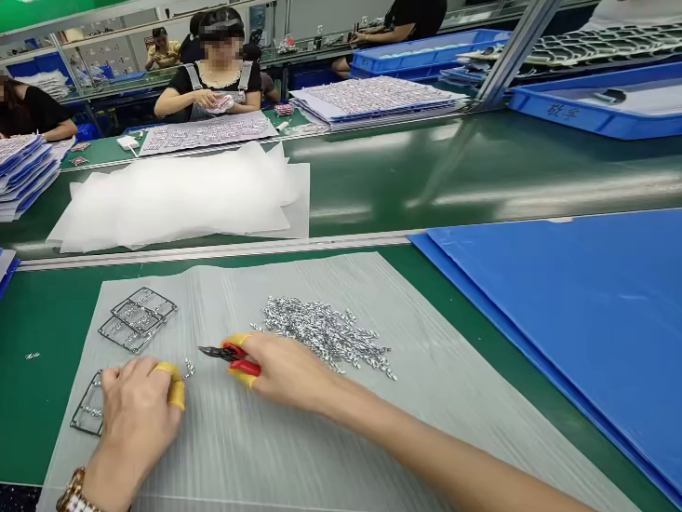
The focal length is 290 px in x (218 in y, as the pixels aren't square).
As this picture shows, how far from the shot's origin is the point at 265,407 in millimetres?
374

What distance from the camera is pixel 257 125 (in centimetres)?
106.0

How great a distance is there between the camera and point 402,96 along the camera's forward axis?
1.188m

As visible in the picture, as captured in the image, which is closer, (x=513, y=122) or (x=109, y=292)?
(x=109, y=292)

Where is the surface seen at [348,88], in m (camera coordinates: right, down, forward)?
(0.055, -0.871, 1.268)

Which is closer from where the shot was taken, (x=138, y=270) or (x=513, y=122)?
(x=138, y=270)

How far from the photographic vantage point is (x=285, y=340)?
1.133ft

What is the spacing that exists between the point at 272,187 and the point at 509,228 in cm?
40.3

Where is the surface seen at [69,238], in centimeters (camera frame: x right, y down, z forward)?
(-57.0, -3.5, 48.9)

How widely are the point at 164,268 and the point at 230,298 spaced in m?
0.146

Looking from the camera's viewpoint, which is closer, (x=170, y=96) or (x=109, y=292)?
(x=109, y=292)

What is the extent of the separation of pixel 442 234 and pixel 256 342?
1.459ft

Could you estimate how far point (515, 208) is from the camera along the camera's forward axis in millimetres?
1553

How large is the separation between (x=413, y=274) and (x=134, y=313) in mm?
458

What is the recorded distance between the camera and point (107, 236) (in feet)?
1.716

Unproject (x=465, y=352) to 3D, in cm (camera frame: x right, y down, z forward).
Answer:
(12.9, 15.3, 51.5)

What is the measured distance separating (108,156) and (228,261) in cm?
92.1

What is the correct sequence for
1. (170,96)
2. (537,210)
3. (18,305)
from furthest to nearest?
(537,210) → (170,96) → (18,305)

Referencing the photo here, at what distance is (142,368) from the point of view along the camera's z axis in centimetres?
28.9

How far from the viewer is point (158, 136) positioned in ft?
3.243

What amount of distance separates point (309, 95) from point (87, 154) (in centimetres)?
98.9

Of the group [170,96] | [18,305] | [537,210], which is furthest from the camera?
[537,210]

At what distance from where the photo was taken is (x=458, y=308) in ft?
1.870
